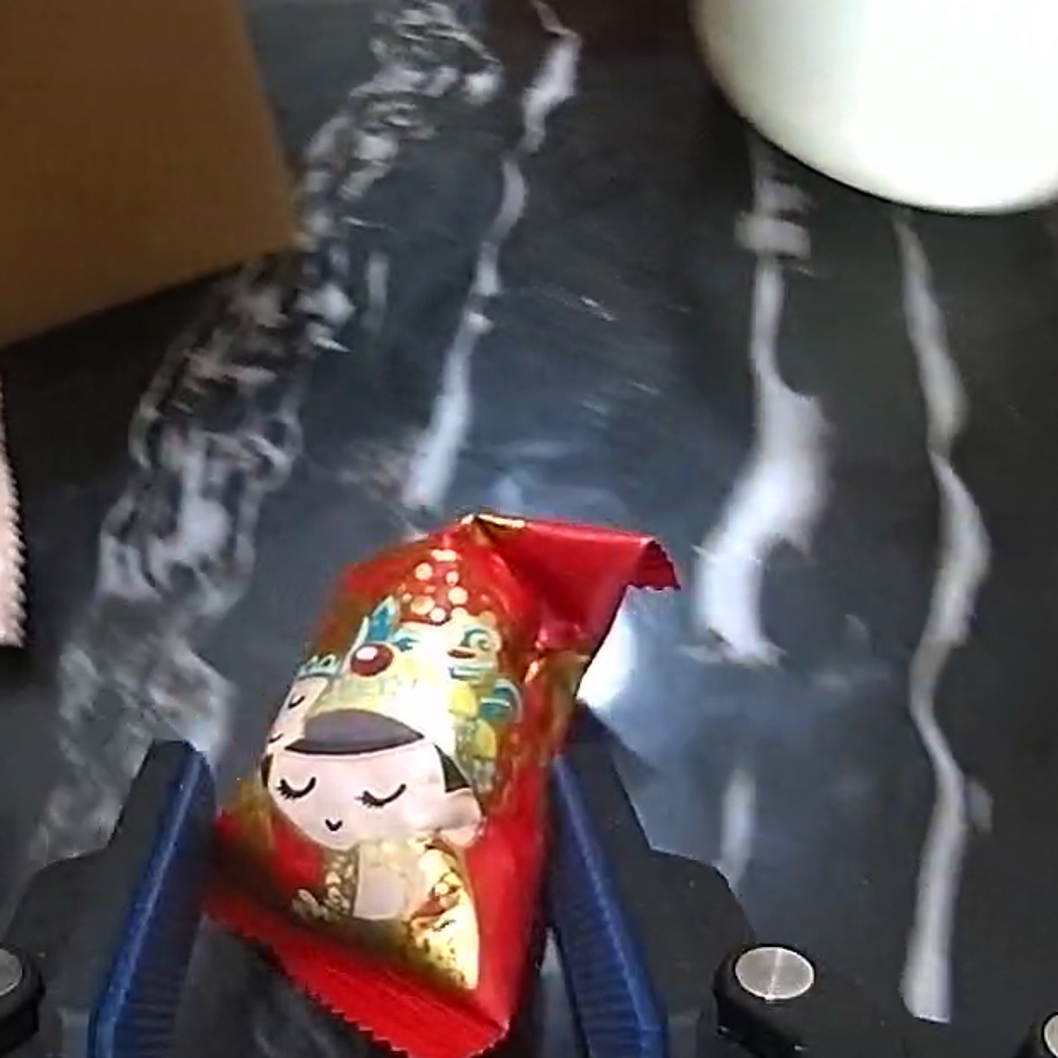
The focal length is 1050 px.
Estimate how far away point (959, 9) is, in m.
0.14
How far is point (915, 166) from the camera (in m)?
0.17
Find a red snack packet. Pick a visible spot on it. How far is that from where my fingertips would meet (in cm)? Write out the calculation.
Where the fingertips would meet: pixel (387, 785), depth ≈ 12.9 cm
Red snack packet: pixel (386, 828), depth ≈ 9.8 cm
Forward = object depth − fingertip depth = 9.8 − 12.9 = -3.1 cm
Right of the fingertips ≈ 0.0 cm
Down from the fingertips ≈ -0.5 cm
Total distance = √(forward² + right² + down²) = √((-3.1)² + 0.0² + (-0.5)²) = 3.1 cm
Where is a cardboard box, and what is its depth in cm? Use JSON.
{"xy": [17, 135], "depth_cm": 16.3}
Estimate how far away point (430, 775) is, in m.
0.10
